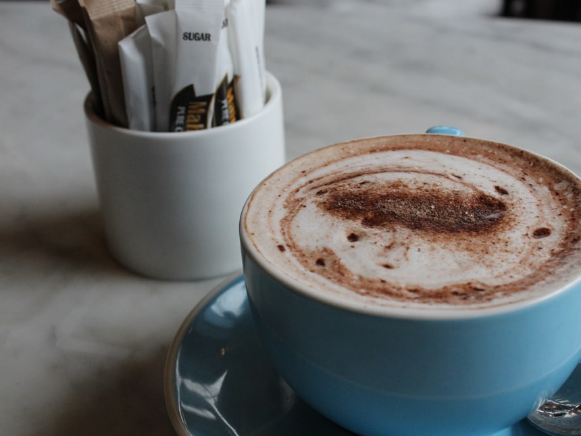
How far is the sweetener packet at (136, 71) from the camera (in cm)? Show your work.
Edges: (138, 28), (144, 131)
True size ≈ 4.0 cm
Size in the image = √((144 - 138)² + (131 - 28)²) = 103 px
Focal length ≈ 990 px
Depth = focal length · true size / size in the image = 990 · 4.0 / 103 = 38.4 cm
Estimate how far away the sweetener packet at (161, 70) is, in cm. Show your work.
Edges: (157, 13), (169, 130)
True size ≈ 4.5 cm
Size in the image = √((169 - 157)² + (130 - 13)²) = 118 px
Depth = focal length · true size / size in the image = 990 · 4.5 / 118 = 37.8 cm
